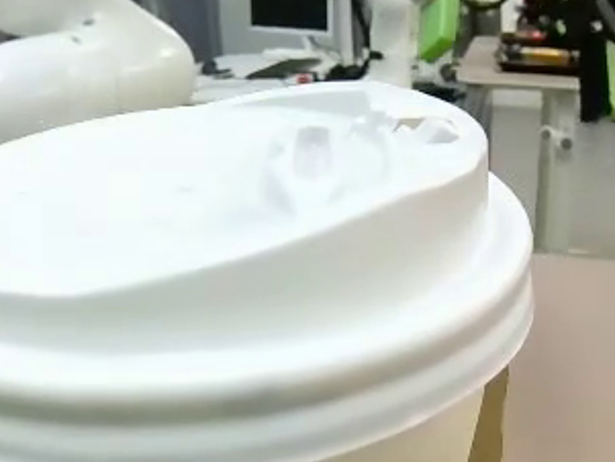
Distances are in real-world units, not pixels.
direct distance the spot at pixel <438, 3>–the spot at pixel <129, 342>: 28 centimeters
the spot at pixel <137, 362> or the spot at pixel <581, 444> in front: The spot at pixel <137, 362>
the spot at pixel <274, 260> depth (from camera): 6 centimeters
